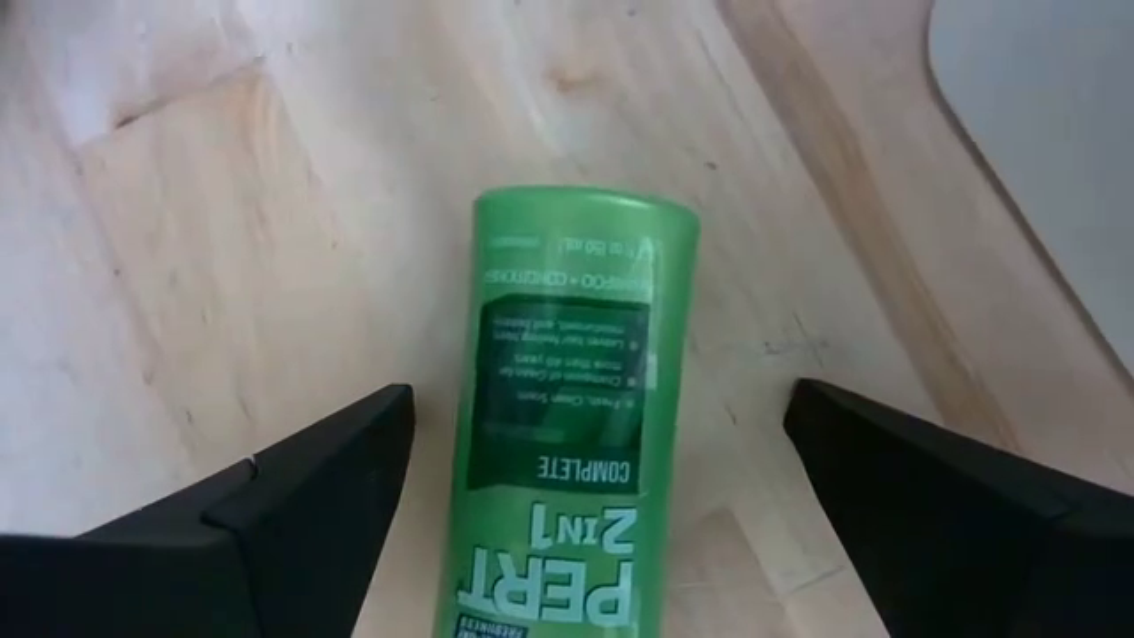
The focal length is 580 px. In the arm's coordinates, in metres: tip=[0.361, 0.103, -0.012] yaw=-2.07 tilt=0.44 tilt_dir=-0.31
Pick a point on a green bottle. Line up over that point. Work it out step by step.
Green bottle: at (585, 250)
Where the gripper would land: (620, 414)
Gap right in the image ≈ -0.005 m
Gap up in the image ≈ 0.026 m
Image right, in the arm's axes = (cos(yaw), sin(yaw)) = (cos(-2.07), sin(-2.07)) = (-0.479, -0.878)
Image up, in the arm's axes = (-sin(yaw), cos(yaw)) = (0.878, -0.479)
Move = gap right * image right + gap up * image up = -0.005 * (-0.479, -0.878) + 0.026 * (0.878, -0.479) = (0.025, -0.008) m
Goal = tip + move = (0.361, 0.103) + (0.025, -0.008) = (0.386, 0.095) m
Length of the move = sqrt(0.025^2 + (-0.008)^2) = 0.026 m
Already lined up (within 0.02 m)? 0.026 >= 0.02, so no
